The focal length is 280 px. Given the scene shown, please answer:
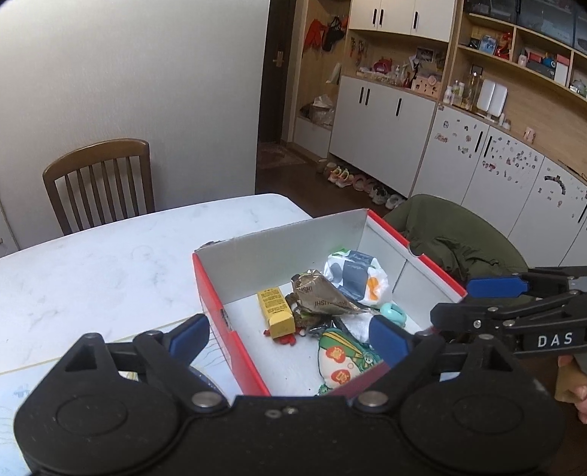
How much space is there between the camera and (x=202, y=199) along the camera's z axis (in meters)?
1.356

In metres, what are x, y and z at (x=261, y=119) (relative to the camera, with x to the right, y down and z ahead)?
(-0.355, -1.327, 2.942)

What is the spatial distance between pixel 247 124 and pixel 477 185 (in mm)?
1457

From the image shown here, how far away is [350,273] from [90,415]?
15.40 inches

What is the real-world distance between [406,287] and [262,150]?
9.249ft

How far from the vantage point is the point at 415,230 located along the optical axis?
2.469 ft

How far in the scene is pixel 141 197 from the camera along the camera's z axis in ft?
3.480

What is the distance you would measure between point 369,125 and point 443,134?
2.269 ft

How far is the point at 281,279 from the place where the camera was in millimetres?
427

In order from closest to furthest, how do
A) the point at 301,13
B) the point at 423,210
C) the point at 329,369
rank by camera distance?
the point at 329,369, the point at 423,210, the point at 301,13

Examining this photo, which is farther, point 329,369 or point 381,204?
point 381,204

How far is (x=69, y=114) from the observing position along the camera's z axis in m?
0.755

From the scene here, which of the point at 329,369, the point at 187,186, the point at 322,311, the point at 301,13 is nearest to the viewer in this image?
the point at 329,369

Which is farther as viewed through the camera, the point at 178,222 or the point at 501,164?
the point at 501,164

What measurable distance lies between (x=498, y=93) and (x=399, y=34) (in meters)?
0.862

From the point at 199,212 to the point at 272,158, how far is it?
7.853 ft

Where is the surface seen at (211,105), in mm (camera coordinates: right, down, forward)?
(-359, -587, 1107)

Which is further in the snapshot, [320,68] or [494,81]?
[320,68]

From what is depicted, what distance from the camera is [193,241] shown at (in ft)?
1.632

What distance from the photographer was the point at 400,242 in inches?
15.50

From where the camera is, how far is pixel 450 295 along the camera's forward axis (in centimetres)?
33.1

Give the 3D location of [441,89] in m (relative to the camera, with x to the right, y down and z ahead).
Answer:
(1.023, -1.048, 1.562)

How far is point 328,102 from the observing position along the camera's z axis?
262.9cm
